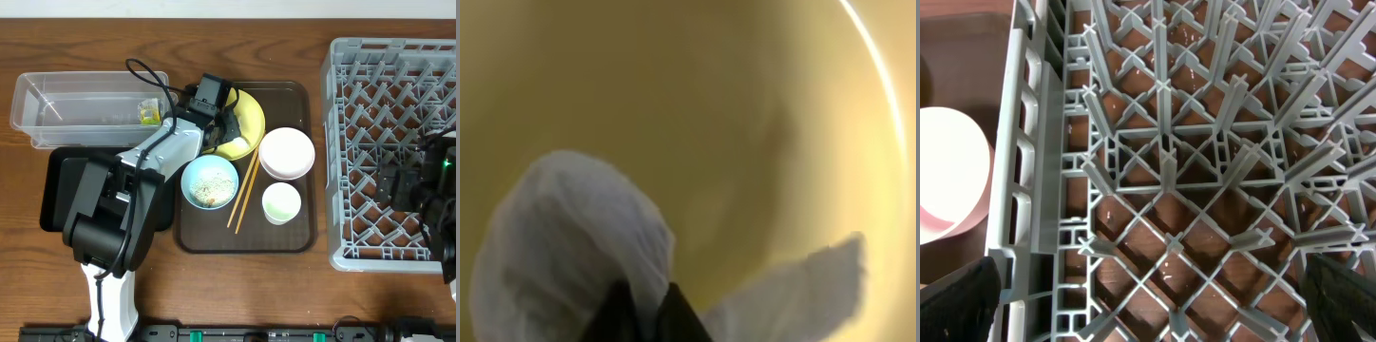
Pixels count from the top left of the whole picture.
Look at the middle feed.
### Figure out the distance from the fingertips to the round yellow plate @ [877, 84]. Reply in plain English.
Distance is 0.084 metres.

